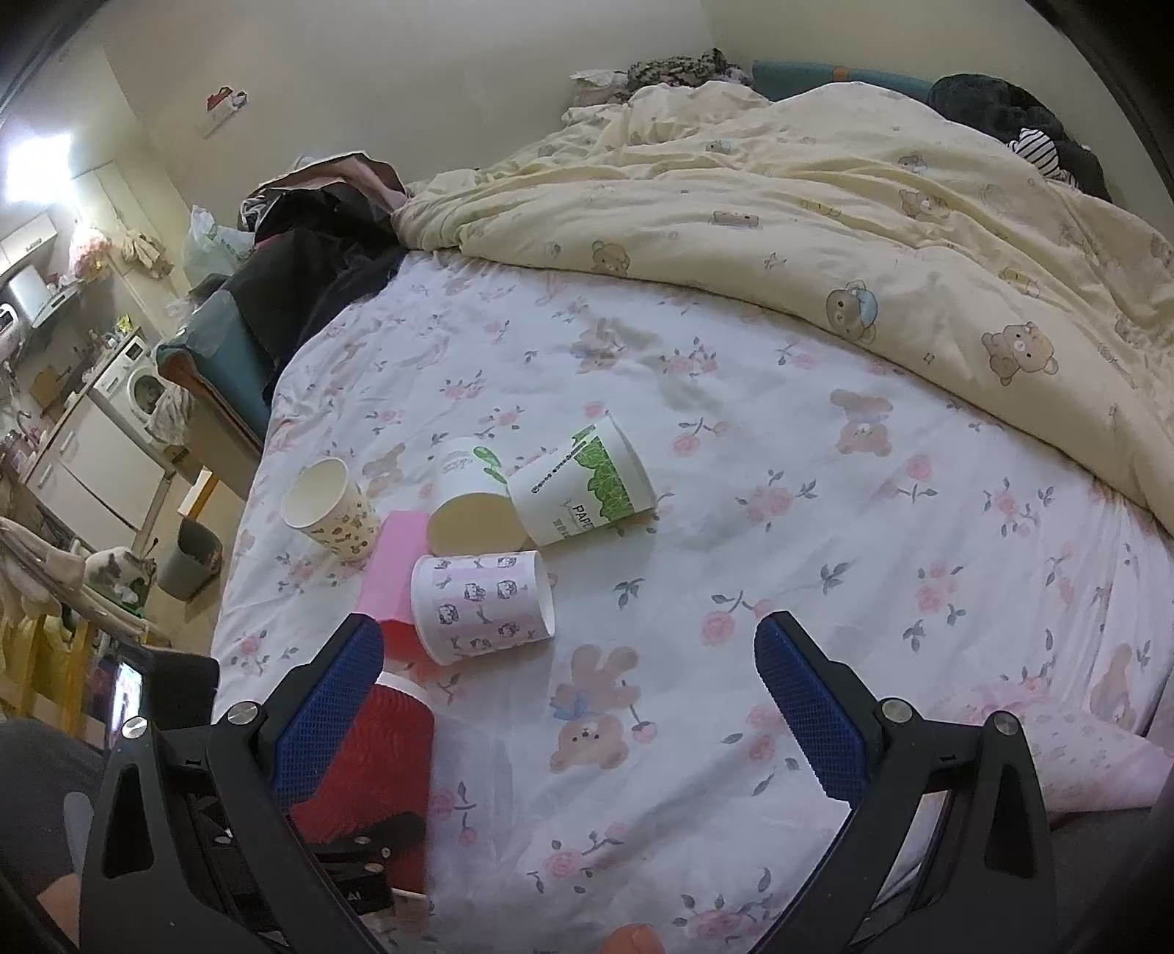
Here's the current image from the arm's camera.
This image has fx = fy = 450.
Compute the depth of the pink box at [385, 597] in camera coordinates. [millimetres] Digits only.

259

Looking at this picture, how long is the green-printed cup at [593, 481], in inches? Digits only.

3.2

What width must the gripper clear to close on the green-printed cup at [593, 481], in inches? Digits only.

2.2

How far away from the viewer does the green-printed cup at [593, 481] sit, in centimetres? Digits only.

27.3

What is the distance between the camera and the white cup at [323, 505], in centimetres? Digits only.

32.0

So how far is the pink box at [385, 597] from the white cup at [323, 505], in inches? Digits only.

4.5

